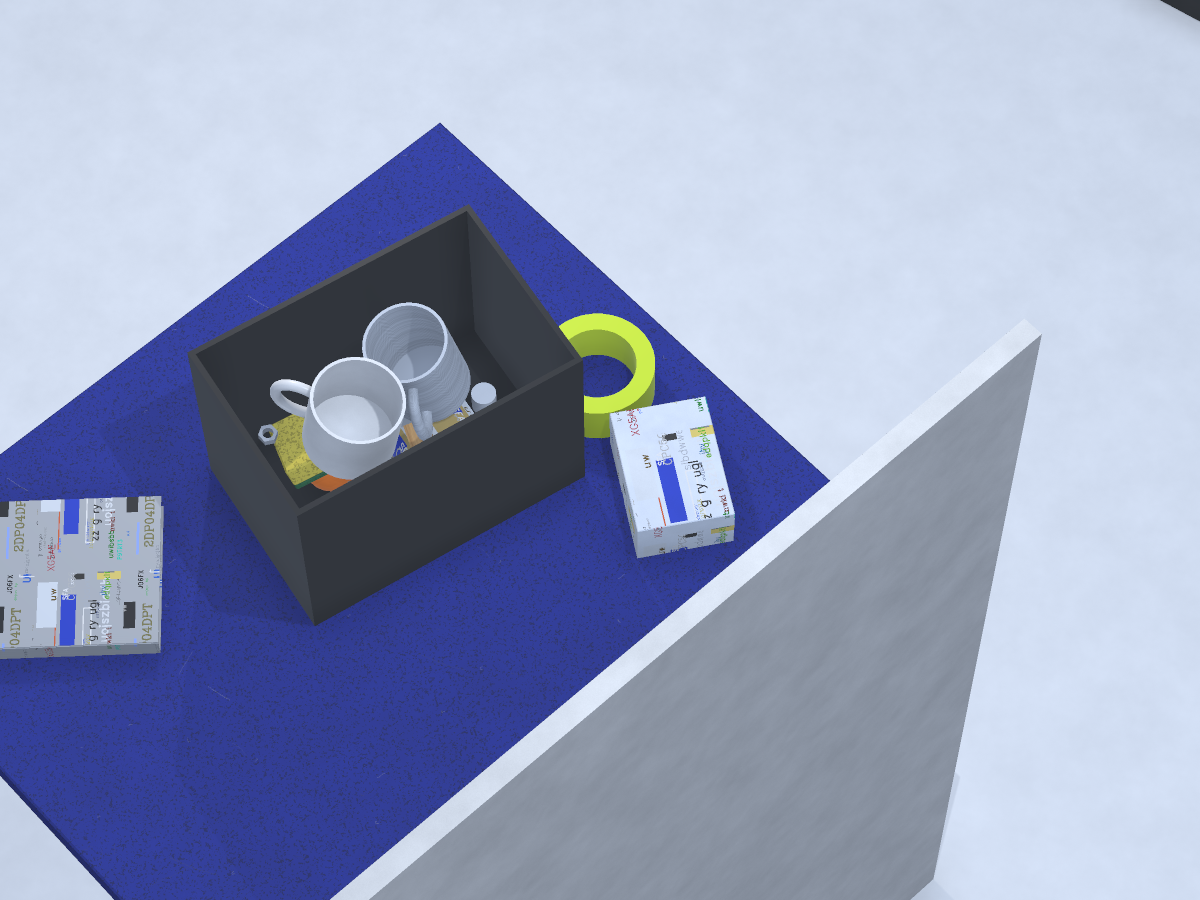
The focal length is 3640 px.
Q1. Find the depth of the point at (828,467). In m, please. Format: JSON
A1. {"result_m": 4.26}

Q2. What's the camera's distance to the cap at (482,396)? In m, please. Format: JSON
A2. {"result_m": 3.51}

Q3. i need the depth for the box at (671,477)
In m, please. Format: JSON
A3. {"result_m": 3.43}

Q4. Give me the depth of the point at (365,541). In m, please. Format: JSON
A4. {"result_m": 3.34}

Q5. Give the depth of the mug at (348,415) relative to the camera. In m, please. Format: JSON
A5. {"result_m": 3.34}

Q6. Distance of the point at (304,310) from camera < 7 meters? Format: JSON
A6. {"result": true}

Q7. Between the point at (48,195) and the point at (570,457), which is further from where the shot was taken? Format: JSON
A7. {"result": "point at (48,195)"}

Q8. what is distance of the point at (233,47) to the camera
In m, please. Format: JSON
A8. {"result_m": 4.55}

